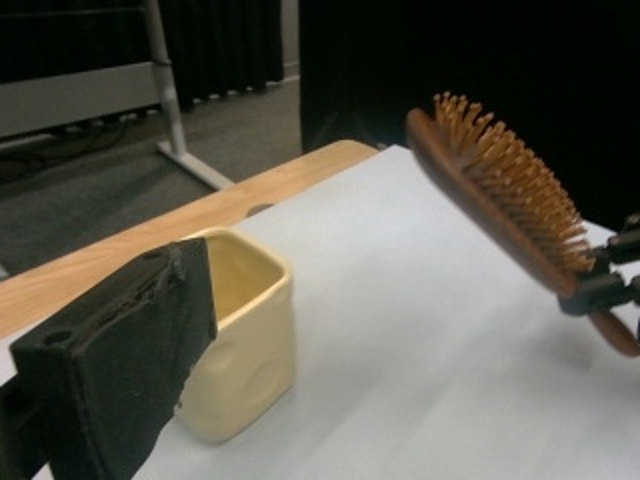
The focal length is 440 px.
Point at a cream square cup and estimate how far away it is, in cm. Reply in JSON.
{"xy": [243, 373], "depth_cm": 25.7}
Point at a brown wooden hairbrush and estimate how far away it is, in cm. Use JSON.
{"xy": [493, 177], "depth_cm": 20.9}
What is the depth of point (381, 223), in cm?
50.8
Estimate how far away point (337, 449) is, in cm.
29.1
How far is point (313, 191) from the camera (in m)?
0.55
